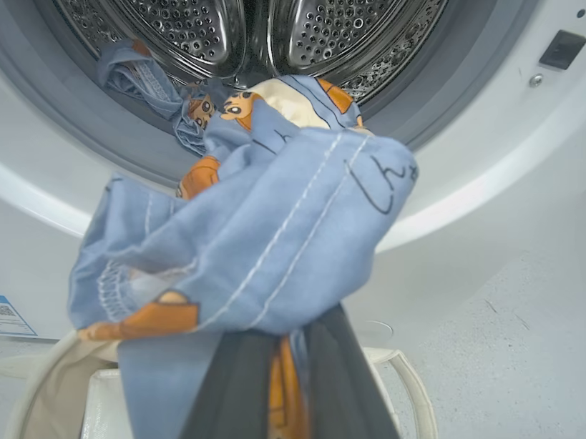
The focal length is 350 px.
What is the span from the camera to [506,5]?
200 millimetres

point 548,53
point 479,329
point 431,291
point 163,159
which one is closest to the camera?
point 548,53

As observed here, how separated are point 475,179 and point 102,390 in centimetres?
41.9

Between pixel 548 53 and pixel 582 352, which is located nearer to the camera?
pixel 548 53

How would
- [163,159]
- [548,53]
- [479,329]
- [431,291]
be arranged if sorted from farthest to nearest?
[479,329] → [431,291] → [163,159] → [548,53]

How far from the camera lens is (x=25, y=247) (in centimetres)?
32.4

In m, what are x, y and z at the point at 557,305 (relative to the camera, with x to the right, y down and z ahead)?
(0.563, 0.184, 0.731)

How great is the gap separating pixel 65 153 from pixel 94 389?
0.244 metres

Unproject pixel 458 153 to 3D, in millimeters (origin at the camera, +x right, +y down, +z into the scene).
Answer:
(137, -55, 289)

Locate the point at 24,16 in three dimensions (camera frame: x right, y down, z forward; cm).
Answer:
(-16.8, -12.7, 21.3)

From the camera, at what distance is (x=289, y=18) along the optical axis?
20.49 inches

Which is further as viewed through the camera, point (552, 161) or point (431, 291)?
point (431, 291)

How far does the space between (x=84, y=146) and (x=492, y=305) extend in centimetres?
74.4

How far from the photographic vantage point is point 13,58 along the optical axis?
21.6 centimetres

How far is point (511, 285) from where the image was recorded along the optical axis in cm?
74.5

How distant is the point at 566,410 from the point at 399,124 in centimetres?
62.8

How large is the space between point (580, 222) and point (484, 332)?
0.565 meters

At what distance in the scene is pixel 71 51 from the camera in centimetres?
26.1

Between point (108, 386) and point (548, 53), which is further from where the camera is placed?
point (108, 386)

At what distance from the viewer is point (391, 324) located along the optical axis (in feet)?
1.583

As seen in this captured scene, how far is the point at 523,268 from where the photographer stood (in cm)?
78.6

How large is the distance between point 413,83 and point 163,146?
0.216 meters

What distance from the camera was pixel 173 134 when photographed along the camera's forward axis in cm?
32.6
